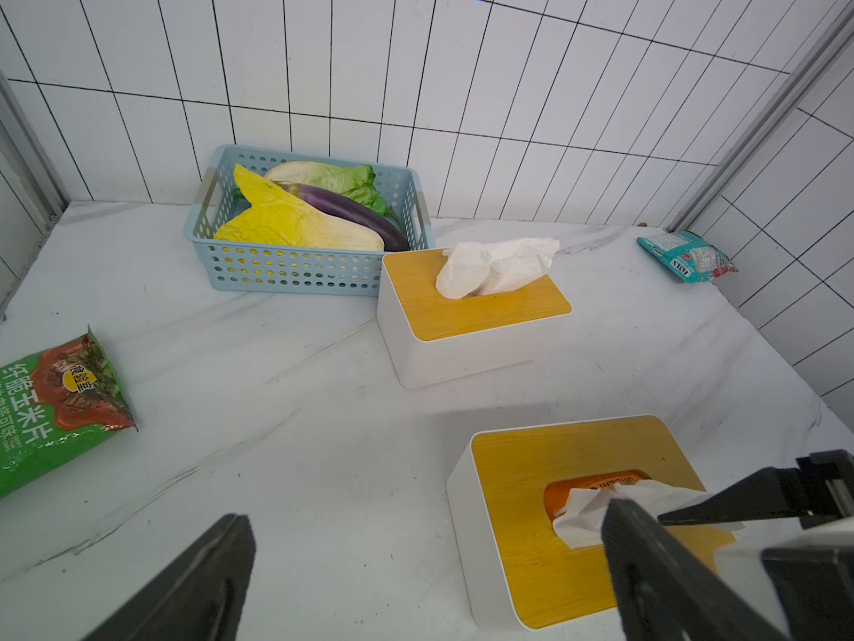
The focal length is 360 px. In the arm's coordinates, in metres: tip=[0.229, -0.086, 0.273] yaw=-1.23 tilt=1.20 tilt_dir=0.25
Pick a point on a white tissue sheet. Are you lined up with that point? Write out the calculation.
White tissue sheet: pixel (487, 268)
Spot straight below the gripper: (336, 617)
Error right in the picture ≈ 0.114 m
Error up in the picture ≈ 0.262 m
Picture right, in the arm's axes = (cos(yaw), sin(yaw)) = (cos(-1.23), sin(-1.23)) = (0.334, -0.942)
Picture up, in the arm's axes = (-sin(yaw), cos(yaw)) = (0.942, 0.334)
Move = error right × picture right + error up × picture up = 0.114 × (0.334, -0.942) + 0.262 × (0.942, 0.334) = (0.285, -0.020) m
New position = tip + move = (0.229, -0.086) + (0.285, -0.020) = (0.514, -0.106) m
Distance to move = √(0.285² + (-0.020)²) = 0.286 m
Lined up (within 0.02 m)? 0.286 ≥ 0.02, so no
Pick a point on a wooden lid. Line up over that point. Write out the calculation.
Wooden lid: pixel (441, 317)
Spot straight below the gripper: (336, 617)
Error right in the picture ≈ 0.076 m
Error up in the picture ≈ 0.231 m
Picture right, in the arm's axes = (cos(yaw), sin(yaw)) = (cos(-1.23), sin(-1.23)) = (0.334, -0.942)
Picture up, in the arm's axes = (-sin(yaw), cos(yaw)) = (0.942, 0.334)
Move = error right × picture right + error up × picture up = 0.076 × (0.334, -0.942) + 0.231 × (0.942, 0.334) = (0.243, 0.006) m
New position = tip + move = (0.229, -0.086) + (0.243, 0.006) = (0.472, -0.080) m
Distance to move = √(0.243² + 0.006²) = 0.243 m
Already lined up (within 0.02 m)? 0.243 ≥ 0.02, so no
